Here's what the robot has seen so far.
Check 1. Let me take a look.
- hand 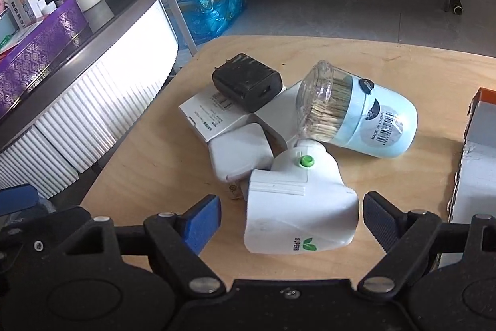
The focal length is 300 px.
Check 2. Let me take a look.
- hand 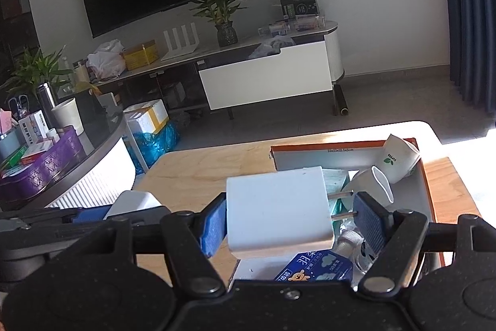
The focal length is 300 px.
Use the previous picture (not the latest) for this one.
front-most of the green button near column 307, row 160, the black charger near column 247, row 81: The green button
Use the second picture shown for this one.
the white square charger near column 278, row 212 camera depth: 5 inches
